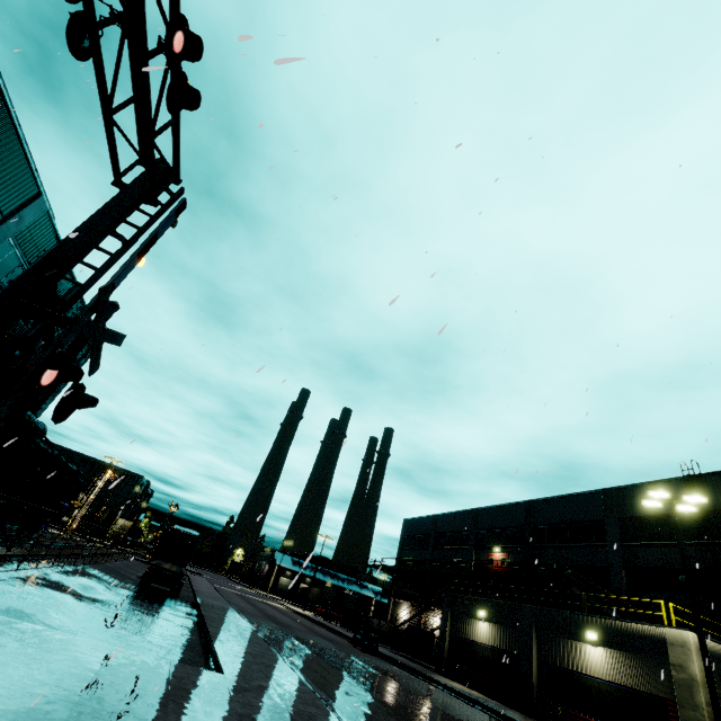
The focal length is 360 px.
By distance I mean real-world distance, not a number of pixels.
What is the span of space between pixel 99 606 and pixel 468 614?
74.9 feet

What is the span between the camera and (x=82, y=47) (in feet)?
19.7

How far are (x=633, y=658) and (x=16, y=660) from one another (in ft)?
72.7

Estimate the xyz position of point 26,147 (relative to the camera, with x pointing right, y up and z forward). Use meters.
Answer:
(-15.42, 9.85, 16.64)

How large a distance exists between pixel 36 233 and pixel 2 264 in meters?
2.36

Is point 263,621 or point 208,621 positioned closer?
point 208,621

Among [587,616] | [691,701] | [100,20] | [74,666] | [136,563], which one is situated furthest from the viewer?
[136,563]

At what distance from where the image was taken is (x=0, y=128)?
15.4 m

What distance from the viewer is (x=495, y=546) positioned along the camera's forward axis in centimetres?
3659

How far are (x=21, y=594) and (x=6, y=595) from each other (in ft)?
2.73

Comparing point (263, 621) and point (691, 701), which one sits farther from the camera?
point (263, 621)

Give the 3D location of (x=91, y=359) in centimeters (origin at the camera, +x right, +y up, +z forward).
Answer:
(-473, 1, 634)

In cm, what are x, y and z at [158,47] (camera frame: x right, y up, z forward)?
(-331, 512, 591)

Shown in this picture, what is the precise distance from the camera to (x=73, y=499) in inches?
2995

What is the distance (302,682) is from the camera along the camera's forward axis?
10.2 m

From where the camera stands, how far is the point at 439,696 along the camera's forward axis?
17.6m

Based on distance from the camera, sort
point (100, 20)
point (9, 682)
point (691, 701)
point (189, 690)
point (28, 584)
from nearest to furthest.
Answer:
point (9, 682) → point (100, 20) → point (189, 690) → point (28, 584) → point (691, 701)

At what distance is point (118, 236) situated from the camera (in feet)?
24.9

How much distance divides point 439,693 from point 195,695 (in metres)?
17.9

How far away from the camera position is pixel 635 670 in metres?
15.8

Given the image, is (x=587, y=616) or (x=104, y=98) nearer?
(x=104, y=98)

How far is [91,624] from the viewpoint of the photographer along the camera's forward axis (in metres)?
11.0

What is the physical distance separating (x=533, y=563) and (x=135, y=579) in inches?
1276
